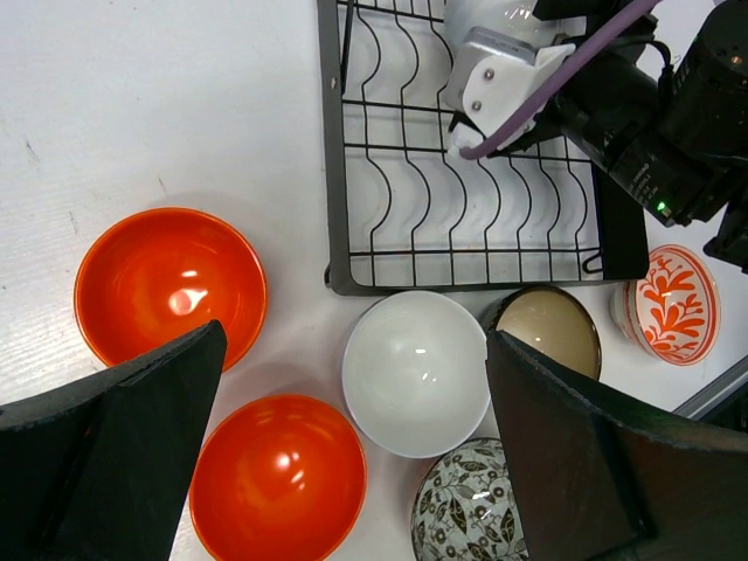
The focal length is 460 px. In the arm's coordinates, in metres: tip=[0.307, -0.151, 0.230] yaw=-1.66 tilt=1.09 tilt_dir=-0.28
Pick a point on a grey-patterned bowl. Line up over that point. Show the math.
Grey-patterned bowl: at (468, 520)
Spot straight below the gripper: (267, 353)
Gap right in the image ≈ 0.172 m
Gap up in the image ≈ -0.136 m
Image right, in the arm's axes = (cos(yaw), sin(yaw)) = (cos(-1.66), sin(-1.66)) = (-0.089, -0.996)
Image up, in the arm's axes = (-sin(yaw), cos(yaw)) = (0.996, -0.089)
Move = gap right × image right + gap up × image up = 0.172 × (-0.089, -0.996) + (-0.136) × (0.996, -0.089) = (-0.151, -0.159) m
Target = tip + move = (0.307, -0.151) + (-0.151, -0.159) = (0.156, -0.310) m
Length of the move = √((-0.151)² + (-0.159)²) = 0.219 m
Lined up before the move (within 0.02 m)? 0.219 ≥ 0.02, so no
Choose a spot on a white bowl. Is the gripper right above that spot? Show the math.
White bowl: at (415, 372)
Spot straight below the gripper: (267, 353)
Gap right in the image ≈ 0.125 m
Gap up in the image ≈ -0.014 m
Image right, in the arm's axes = (cos(yaw), sin(yaw)) = (cos(-1.66), sin(-1.66)) = (-0.089, -0.996)
Image up, in the arm's axes = (-sin(yaw), cos(yaw)) = (0.996, -0.089)
Move = gap right × image right + gap up × image up = 0.125 × (-0.089, -0.996) + (-0.014) × (0.996, -0.089) = (-0.025, -0.123) m
Target = tip + move = (0.307, -0.151) + (-0.025, -0.123) = (0.282, -0.274) m
Length of the move = √((-0.025)² + (-0.123)²) = 0.126 m
Lined up (within 0.02 m)? 0.126 ≥ 0.02, so no
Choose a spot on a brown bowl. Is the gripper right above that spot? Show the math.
Brown bowl: at (549, 327)
Spot straight below the gripper: (267, 353)
Gap right in the image ≈ 0.245 m
Gap up in the image ≈ 0.027 m
Image right, in the arm's axes = (cos(yaw), sin(yaw)) = (cos(-1.66), sin(-1.66)) = (-0.089, -0.996)
Image up, in the arm's axes = (-sin(yaw), cos(yaw)) = (0.996, -0.089)
Move = gap right × image right + gap up × image up = 0.245 × (-0.089, -0.996) + 0.027 × (0.996, -0.089) = (0.005, -0.246) m
Target = tip + move = (0.307, -0.151) + (0.005, -0.246) = (0.312, -0.397) m
Length of the move = √(0.005² + (-0.246)²) = 0.246 m
Lined up (within 0.02 m)? 0.246 ≥ 0.02, so no
